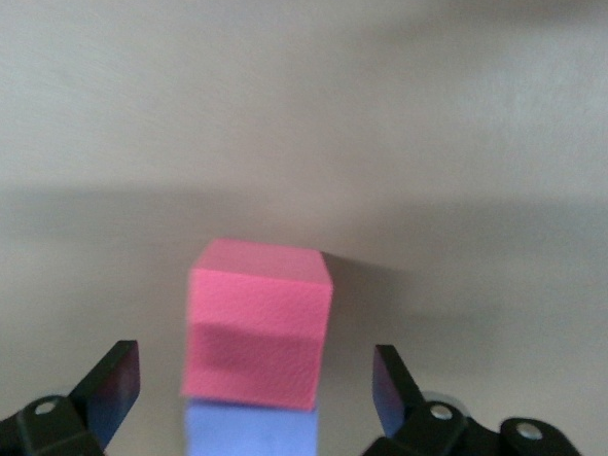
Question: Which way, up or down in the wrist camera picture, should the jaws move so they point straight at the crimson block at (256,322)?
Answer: up

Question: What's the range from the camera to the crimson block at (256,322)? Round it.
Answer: 0.17 meters

